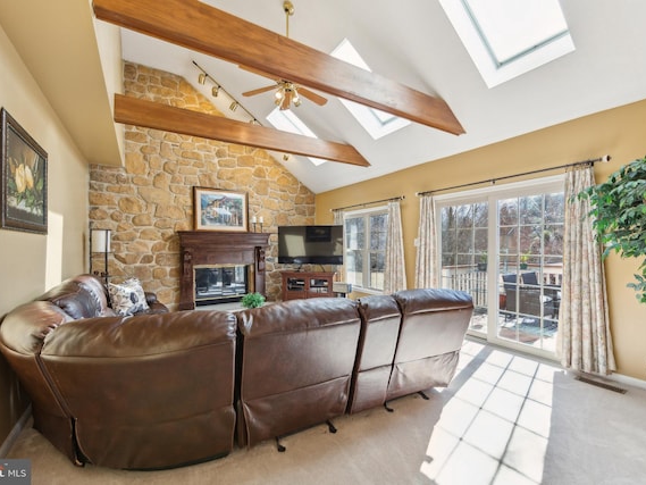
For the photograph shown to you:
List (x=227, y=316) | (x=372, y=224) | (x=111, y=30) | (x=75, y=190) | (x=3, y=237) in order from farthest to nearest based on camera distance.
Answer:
(x=372, y=224)
(x=75, y=190)
(x=111, y=30)
(x=3, y=237)
(x=227, y=316)

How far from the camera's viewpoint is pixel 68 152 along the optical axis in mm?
3435

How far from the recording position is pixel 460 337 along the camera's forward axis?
7.56 feet

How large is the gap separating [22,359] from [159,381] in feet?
2.11

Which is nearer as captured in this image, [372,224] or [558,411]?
[558,411]

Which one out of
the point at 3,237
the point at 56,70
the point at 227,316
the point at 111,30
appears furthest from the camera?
the point at 111,30

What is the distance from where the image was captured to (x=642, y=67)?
239 centimetres

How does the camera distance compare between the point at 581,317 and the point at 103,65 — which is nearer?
the point at 103,65

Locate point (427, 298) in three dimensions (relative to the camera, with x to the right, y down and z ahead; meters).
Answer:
(0.71, 0.38, 2.04)

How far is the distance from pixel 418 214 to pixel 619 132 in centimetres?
228

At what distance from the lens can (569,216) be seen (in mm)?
2942

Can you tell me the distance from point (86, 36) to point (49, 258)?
1950 millimetres

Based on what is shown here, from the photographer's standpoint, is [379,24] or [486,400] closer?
[486,400]

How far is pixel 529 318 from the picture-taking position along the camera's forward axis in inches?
135

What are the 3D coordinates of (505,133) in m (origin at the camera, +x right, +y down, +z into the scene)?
(2.05, -1.23, 3.42)

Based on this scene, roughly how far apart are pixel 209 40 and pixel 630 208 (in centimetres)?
315

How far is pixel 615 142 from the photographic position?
272 cm

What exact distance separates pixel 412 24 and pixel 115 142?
3719 millimetres

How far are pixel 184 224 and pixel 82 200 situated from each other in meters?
1.58

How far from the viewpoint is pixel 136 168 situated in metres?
5.10

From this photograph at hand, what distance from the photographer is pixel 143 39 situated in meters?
4.34

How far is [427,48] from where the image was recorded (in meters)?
2.95

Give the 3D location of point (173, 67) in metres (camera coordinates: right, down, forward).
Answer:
(-2.65, -3.08, 5.20)
